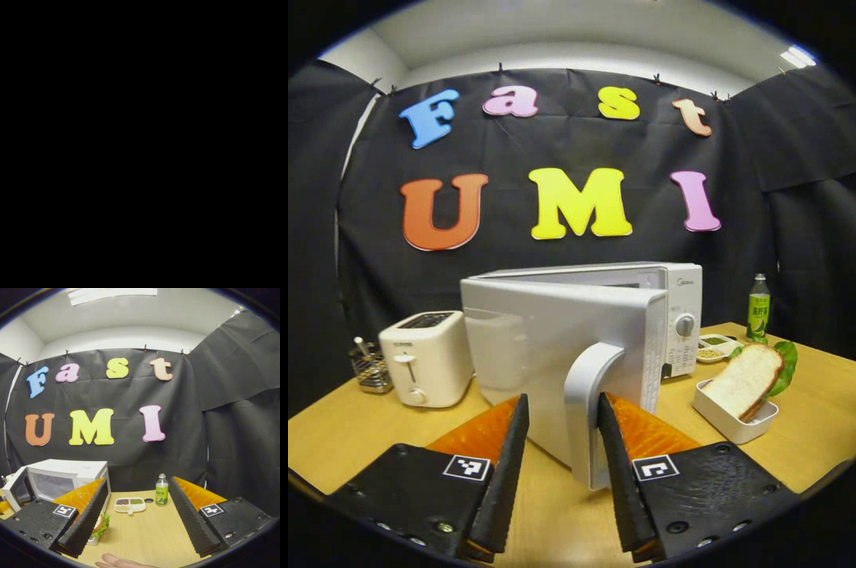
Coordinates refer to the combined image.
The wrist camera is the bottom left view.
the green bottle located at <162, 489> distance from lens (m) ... 0.516
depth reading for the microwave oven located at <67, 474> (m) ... 0.460
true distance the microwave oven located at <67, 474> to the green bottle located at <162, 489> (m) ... 0.448
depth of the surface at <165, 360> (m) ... 0.973
